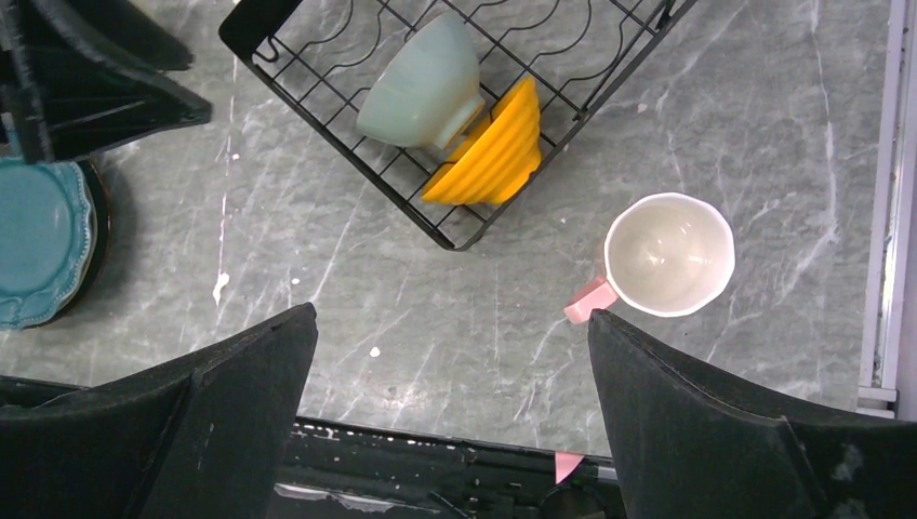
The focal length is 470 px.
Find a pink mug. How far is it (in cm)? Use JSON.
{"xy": [666, 256], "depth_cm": 40.0}
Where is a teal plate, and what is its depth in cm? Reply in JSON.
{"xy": [45, 205], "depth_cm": 47.3}
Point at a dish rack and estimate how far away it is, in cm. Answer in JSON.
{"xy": [316, 45], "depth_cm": 46.4}
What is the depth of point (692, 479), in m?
0.08
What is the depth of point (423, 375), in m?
0.45
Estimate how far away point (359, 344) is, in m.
0.46
